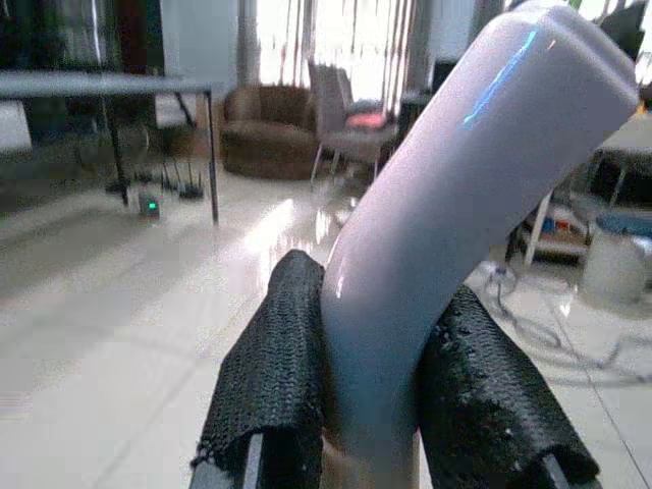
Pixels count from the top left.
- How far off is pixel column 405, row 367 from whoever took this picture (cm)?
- Around 7.0 centimetres.
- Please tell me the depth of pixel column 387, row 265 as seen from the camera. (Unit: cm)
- Around 6.8 centimetres.
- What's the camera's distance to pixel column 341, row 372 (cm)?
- Around 7.2 centimetres.
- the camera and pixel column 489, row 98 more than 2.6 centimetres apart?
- Yes.
